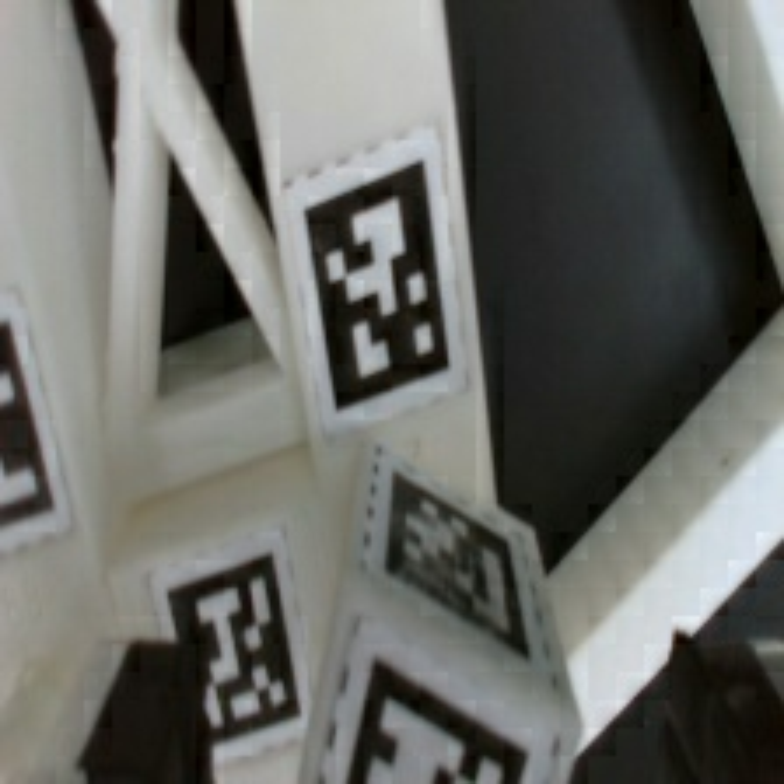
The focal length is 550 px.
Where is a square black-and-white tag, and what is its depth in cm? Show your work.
Position in the image: (376, 288)
Edge pixels: (298, 291), (454, 271)
Apparent size = √((454 − 298)² + (291 − 271)²) = 157 px
True size ≈ 2.5 cm
Depth = focal length × true size ÷ apparent size = 550 × 2.5 ÷ 157 = 8.8 cm
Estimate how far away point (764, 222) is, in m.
0.184
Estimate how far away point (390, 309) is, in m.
0.090
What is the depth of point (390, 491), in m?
0.083
